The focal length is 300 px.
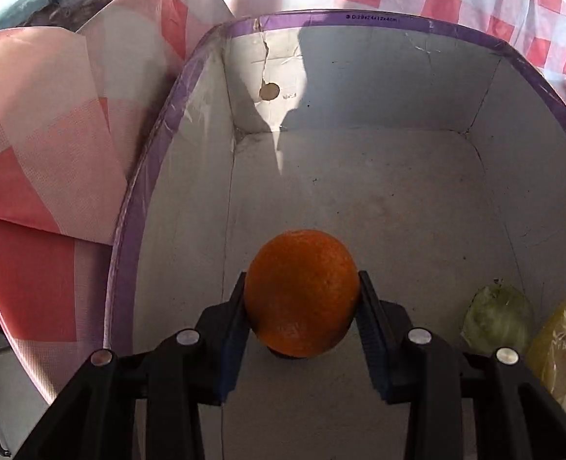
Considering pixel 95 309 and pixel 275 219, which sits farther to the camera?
pixel 275 219

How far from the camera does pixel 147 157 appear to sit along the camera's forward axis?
0.118 m

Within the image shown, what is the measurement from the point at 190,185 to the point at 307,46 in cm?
13.7

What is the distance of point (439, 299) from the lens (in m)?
0.191

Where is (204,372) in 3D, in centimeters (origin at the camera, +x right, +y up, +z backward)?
(-2.1, -3.8, -7.1)

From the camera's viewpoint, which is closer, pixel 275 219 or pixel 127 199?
pixel 127 199

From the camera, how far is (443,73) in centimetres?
20.4

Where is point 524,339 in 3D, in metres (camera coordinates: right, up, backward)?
(0.151, -0.075, -0.137)

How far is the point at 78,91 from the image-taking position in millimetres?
82

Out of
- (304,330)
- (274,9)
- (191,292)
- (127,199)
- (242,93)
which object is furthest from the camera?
(274,9)

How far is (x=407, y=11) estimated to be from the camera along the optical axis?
0.263 metres

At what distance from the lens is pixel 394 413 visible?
0.527 ft

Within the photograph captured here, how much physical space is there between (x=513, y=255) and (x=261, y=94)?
25.5 cm

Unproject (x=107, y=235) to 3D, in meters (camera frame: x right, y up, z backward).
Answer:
(-0.066, -0.003, -0.099)

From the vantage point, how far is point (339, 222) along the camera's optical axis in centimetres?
22.6

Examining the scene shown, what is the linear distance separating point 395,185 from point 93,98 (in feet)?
0.727

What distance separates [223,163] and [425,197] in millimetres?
166

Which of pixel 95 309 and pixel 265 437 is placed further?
pixel 265 437

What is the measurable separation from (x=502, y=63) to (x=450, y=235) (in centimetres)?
15.5

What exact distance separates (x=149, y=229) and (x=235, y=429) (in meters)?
0.141

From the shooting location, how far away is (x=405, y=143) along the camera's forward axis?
254mm

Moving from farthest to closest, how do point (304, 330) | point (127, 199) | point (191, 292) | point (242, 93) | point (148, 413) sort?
point (242, 93) > point (191, 292) > point (127, 199) > point (304, 330) > point (148, 413)

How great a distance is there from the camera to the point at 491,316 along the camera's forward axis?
0.495 feet
